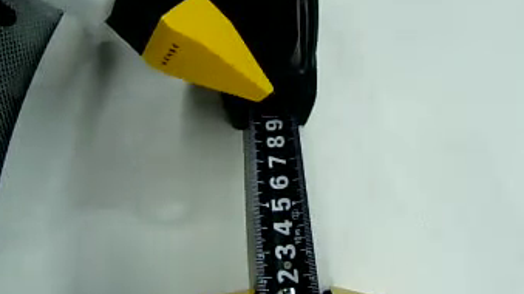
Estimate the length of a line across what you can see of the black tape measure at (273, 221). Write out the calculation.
Real span ≈ 2.3 cm
Edge pixels: (251, 225), (309, 217)
Span in pixels = √((309 - 251)² + (225 - 217)²) = 59 px
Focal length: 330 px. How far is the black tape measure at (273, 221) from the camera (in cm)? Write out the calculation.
Distance from the camera = focal length × real span / span in pixels = 330 × 2.3 / 59 = 12.9 cm
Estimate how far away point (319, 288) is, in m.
0.126
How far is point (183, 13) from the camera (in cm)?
9.6
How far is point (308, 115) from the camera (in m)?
0.153
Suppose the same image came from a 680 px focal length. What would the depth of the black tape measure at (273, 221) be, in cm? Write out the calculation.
Distance from the camera = focal length × real span / span in pixels = 680 × 2.3 / 59 = 26.5 cm
